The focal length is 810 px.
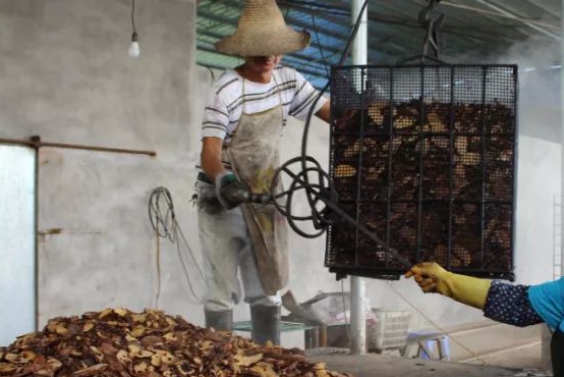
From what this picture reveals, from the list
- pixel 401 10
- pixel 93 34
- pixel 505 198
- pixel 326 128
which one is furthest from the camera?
pixel 401 10

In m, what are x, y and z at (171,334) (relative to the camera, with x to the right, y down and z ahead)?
(-0.42, 0.56, 3.12)

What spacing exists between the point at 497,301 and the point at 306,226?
24.0ft

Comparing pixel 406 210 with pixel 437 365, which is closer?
pixel 406 210

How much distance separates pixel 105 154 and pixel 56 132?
20.6 inches

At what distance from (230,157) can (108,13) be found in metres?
4.40

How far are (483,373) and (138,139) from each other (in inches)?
194

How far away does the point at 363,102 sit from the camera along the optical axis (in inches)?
136

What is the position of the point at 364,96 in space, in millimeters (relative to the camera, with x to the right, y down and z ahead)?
(354, -390, 3462)

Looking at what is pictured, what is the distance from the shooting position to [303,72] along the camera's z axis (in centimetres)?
1791

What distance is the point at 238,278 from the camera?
4.20 m

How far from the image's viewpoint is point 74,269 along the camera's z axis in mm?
7503

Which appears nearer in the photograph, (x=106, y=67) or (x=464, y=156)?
(x=464, y=156)

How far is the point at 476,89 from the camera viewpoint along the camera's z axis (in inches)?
134

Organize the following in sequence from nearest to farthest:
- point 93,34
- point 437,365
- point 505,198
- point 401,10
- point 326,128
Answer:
1. point 505,198
2. point 437,365
3. point 93,34
4. point 326,128
5. point 401,10

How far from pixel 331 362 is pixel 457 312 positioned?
8.72 metres

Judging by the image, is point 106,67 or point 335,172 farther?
point 106,67

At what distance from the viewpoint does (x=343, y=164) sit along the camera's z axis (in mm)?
3438

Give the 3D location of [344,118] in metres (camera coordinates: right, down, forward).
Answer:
(0.27, -0.30, 3.47)

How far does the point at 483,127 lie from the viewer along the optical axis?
11.0ft

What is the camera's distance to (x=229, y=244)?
13.5 feet

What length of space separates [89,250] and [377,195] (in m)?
4.82

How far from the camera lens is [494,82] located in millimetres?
3358
